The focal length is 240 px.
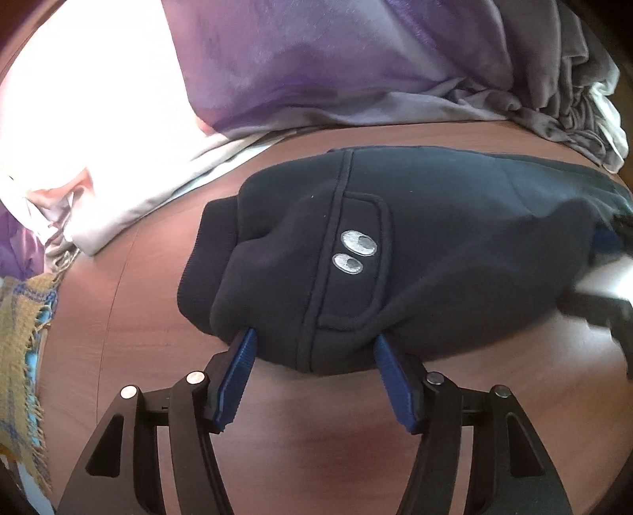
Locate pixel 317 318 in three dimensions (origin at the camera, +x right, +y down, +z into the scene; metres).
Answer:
(0.001, 0.022, 0.118)

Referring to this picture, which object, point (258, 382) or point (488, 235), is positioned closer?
point (488, 235)

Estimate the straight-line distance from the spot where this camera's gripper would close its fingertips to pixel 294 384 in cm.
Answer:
4.0

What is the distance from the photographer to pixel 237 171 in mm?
289

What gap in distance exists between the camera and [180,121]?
10.22 inches

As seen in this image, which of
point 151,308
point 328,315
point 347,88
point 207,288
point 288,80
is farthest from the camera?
point 347,88

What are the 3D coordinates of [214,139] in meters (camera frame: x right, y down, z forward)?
(-0.141, -0.186, 0.287)

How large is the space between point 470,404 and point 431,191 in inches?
5.05

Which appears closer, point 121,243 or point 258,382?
point 258,382

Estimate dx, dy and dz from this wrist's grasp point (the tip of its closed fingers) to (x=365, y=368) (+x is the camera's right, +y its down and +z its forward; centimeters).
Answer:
(2.9, 2.0, 0.1)

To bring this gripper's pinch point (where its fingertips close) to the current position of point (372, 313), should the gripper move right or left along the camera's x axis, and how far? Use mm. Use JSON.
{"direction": "right", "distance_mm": 28}

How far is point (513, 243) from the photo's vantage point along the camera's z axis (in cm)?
12.0

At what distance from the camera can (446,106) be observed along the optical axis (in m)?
0.25

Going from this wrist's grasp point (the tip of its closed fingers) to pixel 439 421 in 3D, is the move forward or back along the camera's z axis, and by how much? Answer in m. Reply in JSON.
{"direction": "back", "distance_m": 0.076}

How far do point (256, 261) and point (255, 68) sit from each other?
234mm

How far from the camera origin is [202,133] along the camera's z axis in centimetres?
29.1

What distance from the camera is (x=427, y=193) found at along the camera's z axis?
0.14m

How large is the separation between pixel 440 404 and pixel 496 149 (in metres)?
0.32

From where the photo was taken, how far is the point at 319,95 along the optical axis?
0.882ft

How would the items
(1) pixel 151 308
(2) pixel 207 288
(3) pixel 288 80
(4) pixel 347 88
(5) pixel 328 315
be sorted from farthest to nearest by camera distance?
(4) pixel 347 88 → (3) pixel 288 80 → (1) pixel 151 308 → (2) pixel 207 288 → (5) pixel 328 315

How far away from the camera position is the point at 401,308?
11.6 cm

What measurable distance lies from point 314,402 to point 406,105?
356mm

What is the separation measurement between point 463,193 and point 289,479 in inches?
8.55

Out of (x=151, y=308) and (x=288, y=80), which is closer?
(x=151, y=308)

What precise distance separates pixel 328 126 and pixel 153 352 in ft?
1.14

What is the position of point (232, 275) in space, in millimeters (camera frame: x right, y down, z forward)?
(-47, 2, 134)

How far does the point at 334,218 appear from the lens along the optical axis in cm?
13.6
